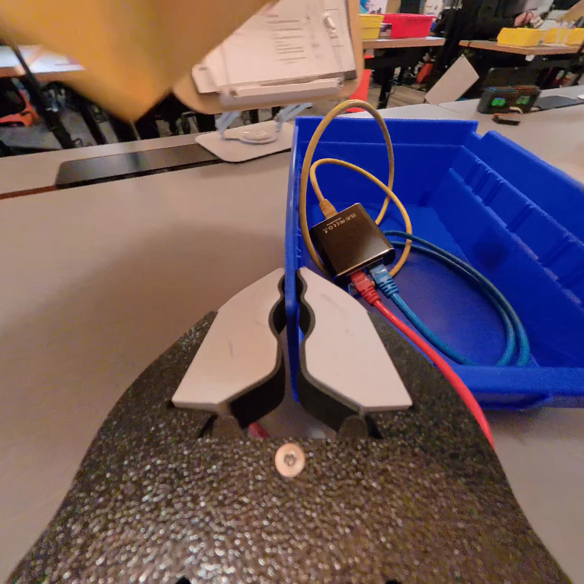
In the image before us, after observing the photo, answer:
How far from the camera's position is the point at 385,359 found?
7.5 cm

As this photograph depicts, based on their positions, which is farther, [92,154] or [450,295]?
[92,154]

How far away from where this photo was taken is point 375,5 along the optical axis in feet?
6.044

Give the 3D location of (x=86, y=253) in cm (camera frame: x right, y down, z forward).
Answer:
(-23.2, -4.3, 27.7)

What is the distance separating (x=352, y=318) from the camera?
0.092 metres

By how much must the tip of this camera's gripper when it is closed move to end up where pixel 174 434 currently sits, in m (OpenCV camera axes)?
(-0.027, 0.044, -0.086)

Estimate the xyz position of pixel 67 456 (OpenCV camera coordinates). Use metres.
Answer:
(-0.140, 0.102, 0.153)

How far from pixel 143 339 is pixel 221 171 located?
326 millimetres

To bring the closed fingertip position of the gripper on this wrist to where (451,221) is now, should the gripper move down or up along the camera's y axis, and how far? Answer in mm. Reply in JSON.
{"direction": "up", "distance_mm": 77}

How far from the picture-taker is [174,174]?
0.412 meters

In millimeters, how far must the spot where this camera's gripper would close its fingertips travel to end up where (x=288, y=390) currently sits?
92

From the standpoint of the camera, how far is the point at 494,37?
2536 mm

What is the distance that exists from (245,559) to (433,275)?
0.277 meters

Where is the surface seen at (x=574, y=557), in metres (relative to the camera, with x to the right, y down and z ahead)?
(0.147, 0.138, 0.127)

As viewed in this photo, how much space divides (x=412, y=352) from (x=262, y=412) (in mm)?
51

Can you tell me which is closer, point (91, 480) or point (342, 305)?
point (91, 480)

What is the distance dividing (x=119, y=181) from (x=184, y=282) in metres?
0.271

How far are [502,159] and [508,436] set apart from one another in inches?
9.91

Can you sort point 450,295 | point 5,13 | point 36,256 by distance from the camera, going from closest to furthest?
point 5,13
point 450,295
point 36,256

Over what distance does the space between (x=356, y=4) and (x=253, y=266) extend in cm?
49.1

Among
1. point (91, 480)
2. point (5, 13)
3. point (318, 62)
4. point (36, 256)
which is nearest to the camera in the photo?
point (91, 480)

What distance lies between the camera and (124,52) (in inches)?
3.86

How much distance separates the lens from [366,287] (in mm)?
183

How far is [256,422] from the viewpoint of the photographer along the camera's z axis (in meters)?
0.166

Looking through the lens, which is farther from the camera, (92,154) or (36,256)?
(92,154)

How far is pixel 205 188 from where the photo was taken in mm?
381

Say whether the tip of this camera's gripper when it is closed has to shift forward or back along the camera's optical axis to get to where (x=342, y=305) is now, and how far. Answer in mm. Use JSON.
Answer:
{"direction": "back", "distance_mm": 46}
